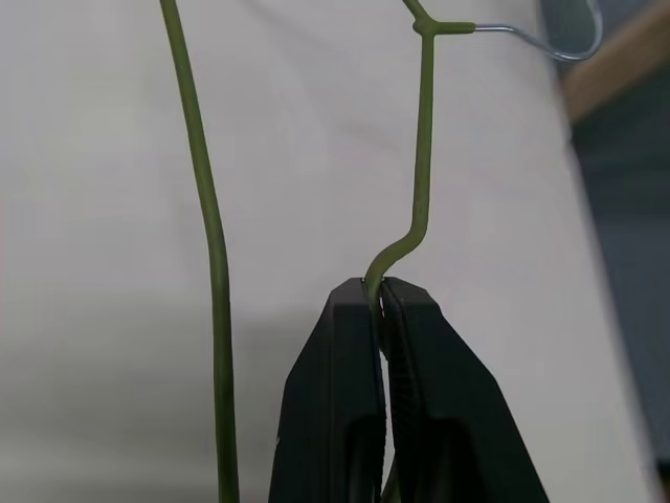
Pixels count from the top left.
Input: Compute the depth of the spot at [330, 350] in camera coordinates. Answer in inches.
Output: ~2.7 inches
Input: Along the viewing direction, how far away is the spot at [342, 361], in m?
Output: ~0.068 meters
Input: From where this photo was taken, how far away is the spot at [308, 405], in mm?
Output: ~63 millimeters
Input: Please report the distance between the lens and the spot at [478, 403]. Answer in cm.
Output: ~6.3 centimeters
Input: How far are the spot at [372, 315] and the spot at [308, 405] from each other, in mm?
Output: ~21 millimeters
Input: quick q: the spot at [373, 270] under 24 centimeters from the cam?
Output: Yes
